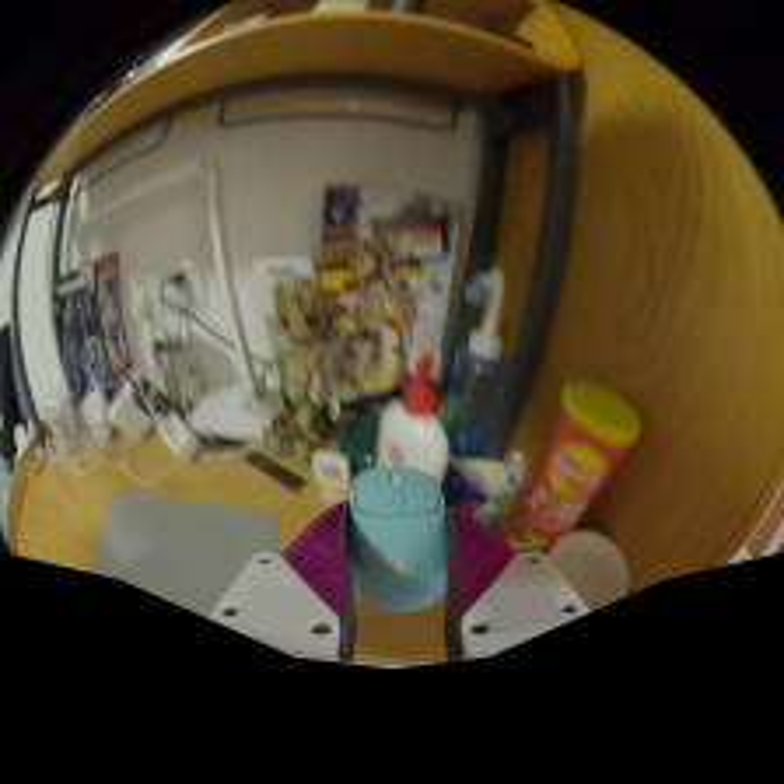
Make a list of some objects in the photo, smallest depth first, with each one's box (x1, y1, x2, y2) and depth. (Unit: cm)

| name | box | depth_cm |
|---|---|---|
| red chip canister | [500, 382, 640, 550] | 17.0 |
| white cup | [550, 528, 630, 609] | 21.1 |
| white bottle | [378, 357, 448, 483] | 26.0 |
| white power adapter | [158, 413, 200, 462] | 35.2 |
| clear pump bottle | [438, 270, 508, 455] | 39.0 |
| dark green bowl | [340, 410, 382, 472] | 40.8 |
| white desk lamp | [189, 161, 270, 441] | 44.1 |

